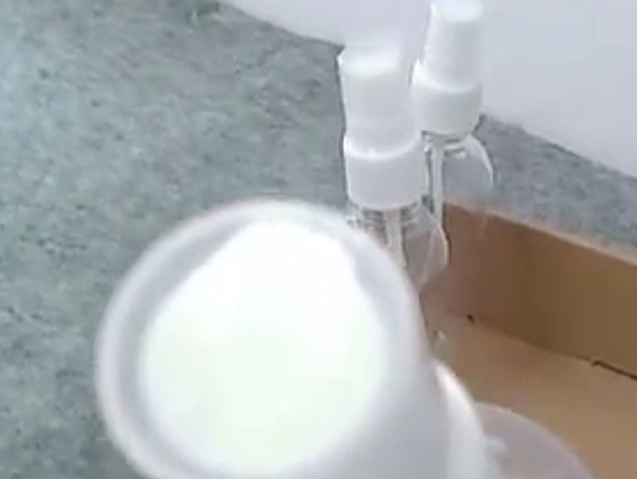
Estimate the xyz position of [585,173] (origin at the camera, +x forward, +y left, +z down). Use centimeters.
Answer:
(61.1, -16.0, -4.0)

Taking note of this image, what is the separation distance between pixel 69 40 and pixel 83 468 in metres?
0.33

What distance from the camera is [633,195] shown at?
1.960 feet

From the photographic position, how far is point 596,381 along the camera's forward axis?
46.0 cm

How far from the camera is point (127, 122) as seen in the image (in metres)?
0.60

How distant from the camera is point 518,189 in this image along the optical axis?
1.919 feet

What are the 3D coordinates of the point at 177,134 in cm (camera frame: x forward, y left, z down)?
(59.2, 7.7, -5.8)

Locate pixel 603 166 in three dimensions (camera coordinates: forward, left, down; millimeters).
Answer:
(622, -174, -46)

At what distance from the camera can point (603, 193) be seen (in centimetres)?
59.0

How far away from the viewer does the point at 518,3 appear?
60.8 centimetres

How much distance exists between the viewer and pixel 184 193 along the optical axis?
0.55 metres

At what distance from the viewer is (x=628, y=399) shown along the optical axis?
451 millimetres

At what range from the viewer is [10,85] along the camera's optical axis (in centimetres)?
61.8
